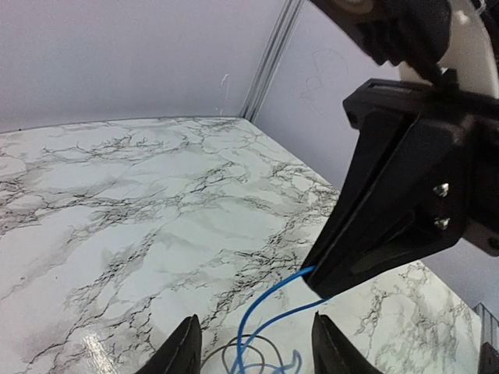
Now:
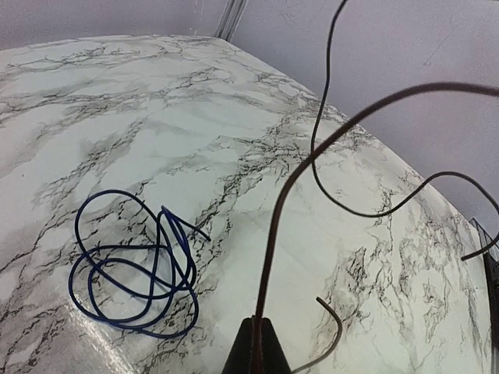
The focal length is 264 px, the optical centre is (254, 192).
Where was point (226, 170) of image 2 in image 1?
[222, 286]
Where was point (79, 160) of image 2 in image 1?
[101, 269]
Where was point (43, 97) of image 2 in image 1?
[73, 196]
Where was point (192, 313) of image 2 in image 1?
out of view
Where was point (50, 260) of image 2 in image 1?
[77, 352]
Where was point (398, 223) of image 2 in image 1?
[383, 328]
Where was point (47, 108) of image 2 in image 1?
[76, 210]
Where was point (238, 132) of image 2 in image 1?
[240, 244]
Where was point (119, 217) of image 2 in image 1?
[130, 326]
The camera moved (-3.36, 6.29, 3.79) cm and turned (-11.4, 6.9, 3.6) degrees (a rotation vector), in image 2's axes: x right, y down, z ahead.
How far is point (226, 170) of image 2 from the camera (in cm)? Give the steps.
Same point in image 1: (222, 286)
Lens distortion: too large to triangulate
Depth ≈ 21.3 cm
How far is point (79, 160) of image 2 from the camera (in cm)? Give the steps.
Same point in image 1: (101, 269)
Lens distortion: too large to triangulate
Depth ≈ 15.9 cm
